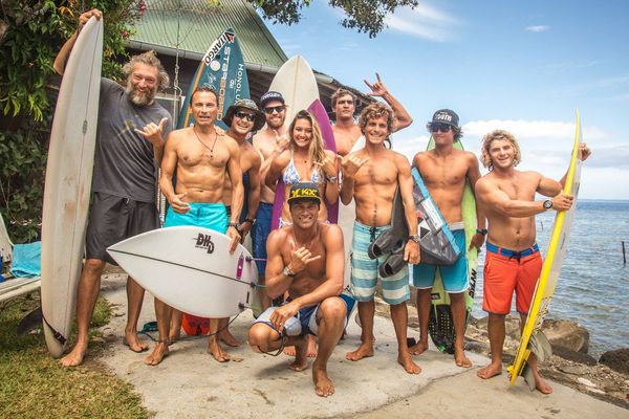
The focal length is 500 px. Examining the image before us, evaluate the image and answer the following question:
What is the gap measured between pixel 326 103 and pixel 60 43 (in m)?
5.03

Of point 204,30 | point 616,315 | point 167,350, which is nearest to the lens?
point 167,350

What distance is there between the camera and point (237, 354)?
348 centimetres

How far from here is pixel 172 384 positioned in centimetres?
286

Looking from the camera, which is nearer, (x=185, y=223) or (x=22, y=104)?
(x=185, y=223)

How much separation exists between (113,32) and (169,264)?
333 centimetres

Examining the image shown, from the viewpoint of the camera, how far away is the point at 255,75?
788 centimetres

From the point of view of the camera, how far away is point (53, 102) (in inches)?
214

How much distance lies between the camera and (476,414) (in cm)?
274

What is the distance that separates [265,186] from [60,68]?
5.32 ft

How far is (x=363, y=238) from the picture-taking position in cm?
352

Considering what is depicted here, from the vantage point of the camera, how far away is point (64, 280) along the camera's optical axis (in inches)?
122

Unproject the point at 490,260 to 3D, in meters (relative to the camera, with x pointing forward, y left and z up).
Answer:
(3.30, -1.17, -0.34)

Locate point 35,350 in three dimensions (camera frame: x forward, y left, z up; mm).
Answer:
(3223, 1814, -915)

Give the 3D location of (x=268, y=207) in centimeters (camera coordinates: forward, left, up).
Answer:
(393, 36, 1)

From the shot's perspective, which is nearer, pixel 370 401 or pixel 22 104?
pixel 370 401

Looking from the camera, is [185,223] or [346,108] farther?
[346,108]

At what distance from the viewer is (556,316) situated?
35.8 ft

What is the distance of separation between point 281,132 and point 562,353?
362 centimetres

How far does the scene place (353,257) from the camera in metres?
3.55

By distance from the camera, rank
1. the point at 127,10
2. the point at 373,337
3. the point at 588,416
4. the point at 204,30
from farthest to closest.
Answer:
the point at 204,30 → the point at 127,10 → the point at 373,337 → the point at 588,416

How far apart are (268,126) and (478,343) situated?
3.11 m

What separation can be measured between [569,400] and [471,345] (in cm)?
179
